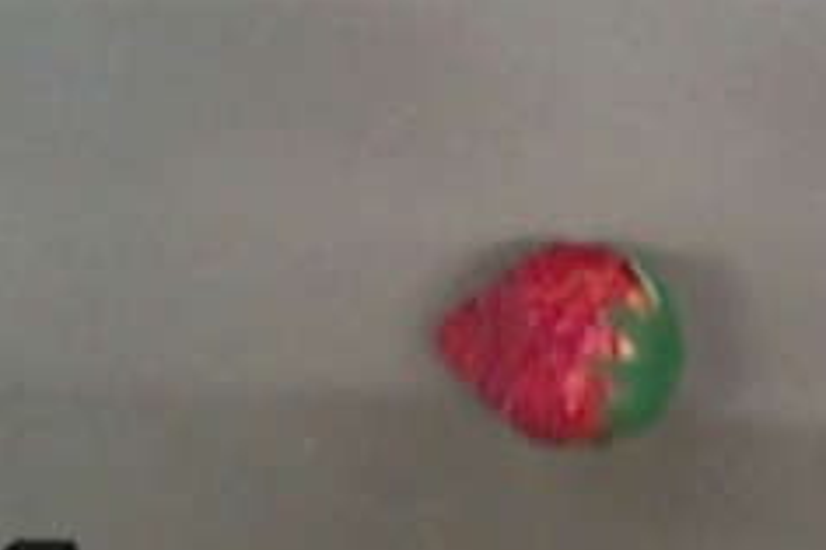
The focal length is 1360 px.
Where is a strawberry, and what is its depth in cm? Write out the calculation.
Pixel: (568, 345)
Opposite edges: (495, 406), (661, 291)
Size in pixels = sqrt((661 - 495)^2 + (406 - 291)^2) = 202 px
Actual size ≈ 3.1 cm
Distance = focal length * actual size / size in pixels = 1360 * 3.1 / 202 = 20.9 cm
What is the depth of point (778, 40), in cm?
21.5
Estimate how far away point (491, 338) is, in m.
0.209
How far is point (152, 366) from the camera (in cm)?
23.1
